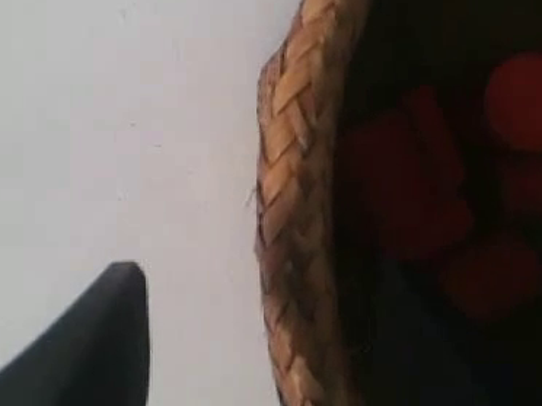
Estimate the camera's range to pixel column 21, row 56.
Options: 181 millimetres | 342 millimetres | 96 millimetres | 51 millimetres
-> 342 millimetres
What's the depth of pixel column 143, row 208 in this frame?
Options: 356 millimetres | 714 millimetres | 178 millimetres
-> 356 millimetres
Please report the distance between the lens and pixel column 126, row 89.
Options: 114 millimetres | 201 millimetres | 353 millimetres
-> 353 millimetres
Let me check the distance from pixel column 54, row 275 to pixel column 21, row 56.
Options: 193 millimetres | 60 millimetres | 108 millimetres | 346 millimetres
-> 108 millimetres
